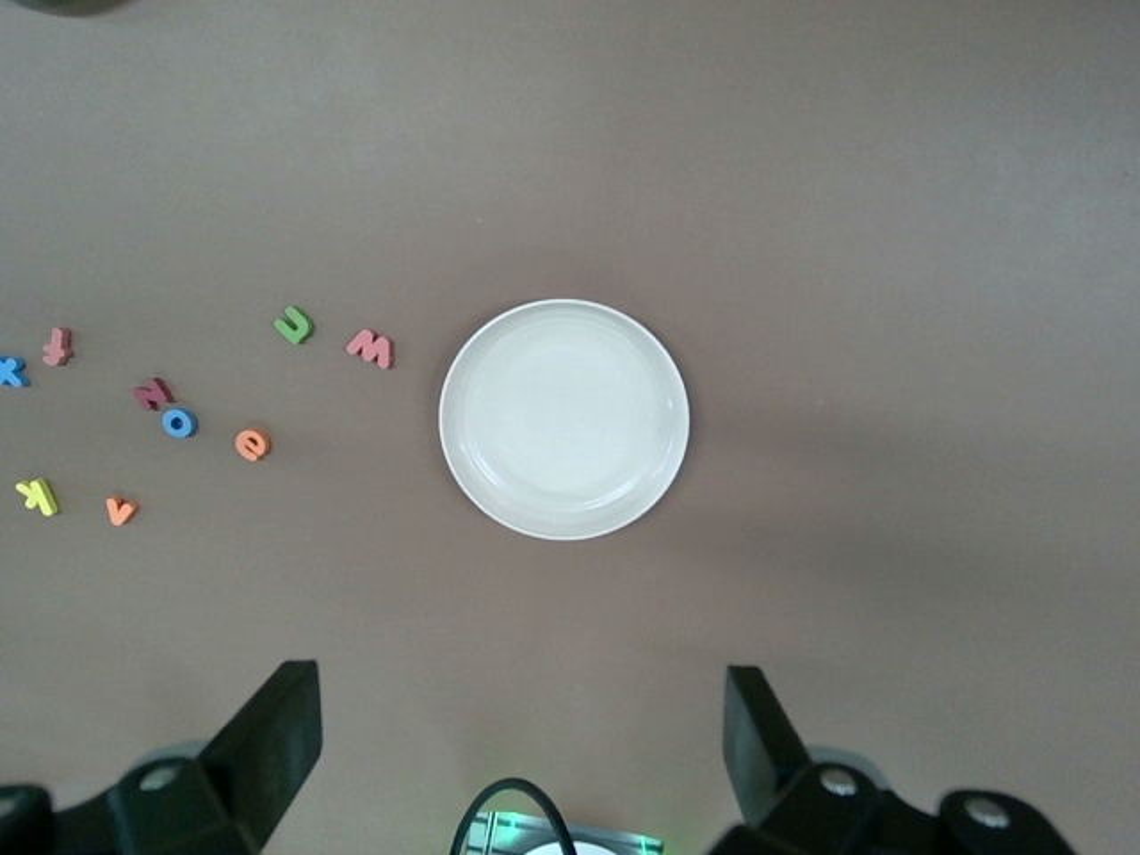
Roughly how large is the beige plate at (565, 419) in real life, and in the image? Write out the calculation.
Actual size ≈ 20.0 cm
Edge pixels: (439, 420), (690, 420)
Size in the image = 690 − 439 = 251 px
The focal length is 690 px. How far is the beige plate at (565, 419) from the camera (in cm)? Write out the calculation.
Distance = focal length × actual size / size in the image = 690 × 20.0 / 251 = 55.0 cm
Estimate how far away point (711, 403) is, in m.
0.563
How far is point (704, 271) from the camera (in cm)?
53.4
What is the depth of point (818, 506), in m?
0.582
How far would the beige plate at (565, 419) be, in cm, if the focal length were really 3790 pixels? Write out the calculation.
Distance = focal length × actual size / size in the image = 3790 × 20.0 / 251 = 302.0 cm
